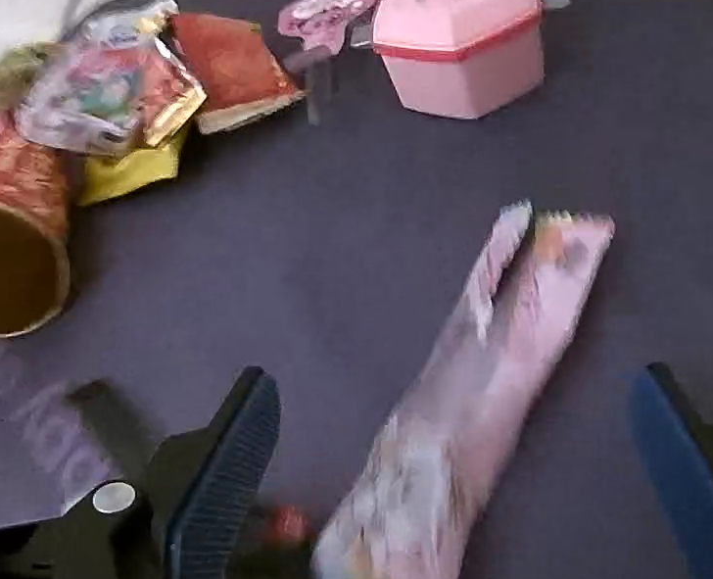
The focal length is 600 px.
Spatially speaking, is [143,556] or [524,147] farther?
[524,147]

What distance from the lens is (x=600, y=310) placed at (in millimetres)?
150

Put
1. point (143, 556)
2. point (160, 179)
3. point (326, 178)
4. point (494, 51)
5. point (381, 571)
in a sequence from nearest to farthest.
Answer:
point (143, 556) → point (381, 571) → point (494, 51) → point (326, 178) → point (160, 179)

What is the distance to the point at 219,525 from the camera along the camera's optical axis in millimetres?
88

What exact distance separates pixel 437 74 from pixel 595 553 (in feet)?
0.525

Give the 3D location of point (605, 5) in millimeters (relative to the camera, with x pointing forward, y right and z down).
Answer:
(225, 106, -123)

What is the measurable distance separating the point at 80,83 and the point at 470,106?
0.193 m

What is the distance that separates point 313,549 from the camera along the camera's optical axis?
0.456 ft

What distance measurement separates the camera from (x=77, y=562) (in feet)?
0.220

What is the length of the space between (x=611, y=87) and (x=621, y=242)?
7.2 cm

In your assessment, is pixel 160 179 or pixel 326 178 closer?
pixel 326 178

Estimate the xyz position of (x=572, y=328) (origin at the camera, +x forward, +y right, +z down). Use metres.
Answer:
(0.146, 0.054, 0.011)

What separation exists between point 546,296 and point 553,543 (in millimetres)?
64

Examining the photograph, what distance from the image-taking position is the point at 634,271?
6.00 inches

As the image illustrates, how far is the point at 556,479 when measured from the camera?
0.427ft

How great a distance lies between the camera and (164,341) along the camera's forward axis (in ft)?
0.663

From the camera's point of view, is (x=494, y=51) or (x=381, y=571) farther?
(x=494, y=51)

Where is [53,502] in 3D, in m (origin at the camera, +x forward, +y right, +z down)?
(0.178, -0.104, 0.073)

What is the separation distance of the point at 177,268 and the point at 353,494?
0.385ft

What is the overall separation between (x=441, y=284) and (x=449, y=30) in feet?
0.289

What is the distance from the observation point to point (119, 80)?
10.35 inches

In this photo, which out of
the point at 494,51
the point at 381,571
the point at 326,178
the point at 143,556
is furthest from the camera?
the point at 326,178

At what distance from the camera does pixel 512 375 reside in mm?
144
